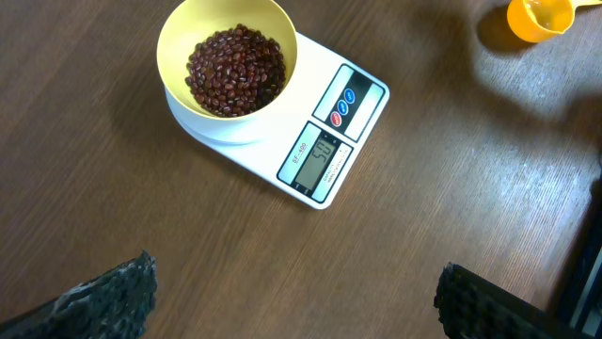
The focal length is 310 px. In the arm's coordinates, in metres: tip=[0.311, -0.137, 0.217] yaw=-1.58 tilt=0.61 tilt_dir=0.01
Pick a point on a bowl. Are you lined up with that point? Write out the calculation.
Bowl: pixel (177, 38)
Where the gripper would land if it went straight down: (302, 235)
Gap right in the picture ~ -0.114 m
Gap up in the picture ~ 0.176 m
Picture right, in the arm's axes = (cos(yaw), sin(yaw)) = (cos(-1.58), sin(-1.58)) = (-0.009, -1.000)
Picture up, in the arm's axes = (-sin(yaw), cos(yaw)) = (1.000, -0.009)
Move = gap right * picture right + gap up * picture up = -0.114 * (-0.009, -1.000) + 0.176 * (1.000, -0.009) = (0.177, 0.112) m
Target = tip + move = (0.311, -0.137) + (0.177, 0.112) = (0.488, -0.025) m
Distance to move = sqrt(0.177**2 + 0.112**2) = 0.209 m
Lined up (within 0.02 m)? 0.209 >= 0.02, so no
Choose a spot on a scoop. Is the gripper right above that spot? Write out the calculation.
Scoop: pixel (540, 17)
Where the gripper would land if it went straight down: (302, 235)
Gap right in the picture ~ 0.275 m
Gap up in the picture ~ 0.250 m
Picture right, in the arm's axes = (cos(yaw), sin(yaw)) = (cos(-1.58), sin(-1.58)) = (-0.009, -1.000)
Picture up, in the arm's axes = (-sin(yaw), cos(yaw)) = (1.000, -0.009)
Move = gap right * picture right + gap up * picture up = 0.275 * (-0.009, -1.000) + 0.250 * (1.000, -0.009) = (0.248, -0.277) m
Target = tip + move = (0.311, -0.137) + (0.248, -0.277) = (0.559, -0.414) m
Distance to move = sqrt(0.248**2 + (-0.277)**2) = 0.372 m
Lined up (within 0.02 m)? 0.372 >= 0.02, so no
